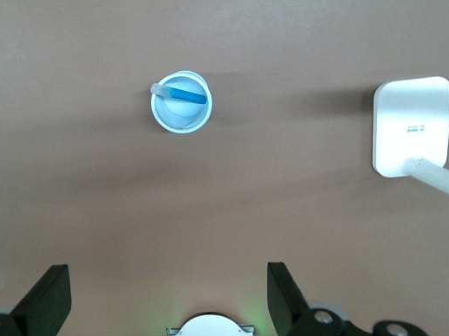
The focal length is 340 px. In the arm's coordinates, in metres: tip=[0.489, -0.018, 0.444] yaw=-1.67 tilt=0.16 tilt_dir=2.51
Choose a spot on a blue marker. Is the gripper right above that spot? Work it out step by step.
Blue marker: at (182, 93)
Where the gripper would land: (200, 128)
Error right in the image ≈ -0.034 m
Error up in the image ≈ 0.042 m
Image right, in the arm's axes = (cos(yaw), sin(yaw)) = (cos(-1.67), sin(-1.67)) = (-0.099, -0.995)
Image up, in the arm's axes = (-sin(yaw), cos(yaw)) = (0.995, -0.099)
Move = error right × image right + error up × image up = -0.034 × (-0.099, -0.995) + 0.042 × (0.995, -0.099) = (0.045, 0.030) m
Goal = tip + move = (0.489, -0.018) + (0.045, 0.030) = (0.534, 0.012) m
Distance to move = √(0.045² + 0.030²) = 0.054 m
Lined up (within 0.02 m)? 0.054 ≥ 0.02, so no
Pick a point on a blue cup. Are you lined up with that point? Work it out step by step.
Blue cup: at (181, 116)
Where the gripper would land: (200, 128)
Error right in the image ≈ -0.037 m
Error up in the image ≈ 0.002 m
Image right, in the arm's axes = (cos(yaw), sin(yaw)) = (cos(-1.67), sin(-1.67)) = (-0.099, -0.995)
Image up, in the arm's axes = (-sin(yaw), cos(yaw)) = (0.995, -0.099)
Move = error right × image right + error up × image up = -0.037 × (-0.099, -0.995) + 0.002 × (0.995, -0.099) = (0.006, 0.037) m
Goal = tip + move = (0.489, -0.018) + (0.006, 0.037) = (0.495, 0.019) m
Distance to move = √(0.006² + 0.037²) = 0.037 m
Lined up (within 0.02 m)? 0.037 ≥ 0.02, so no
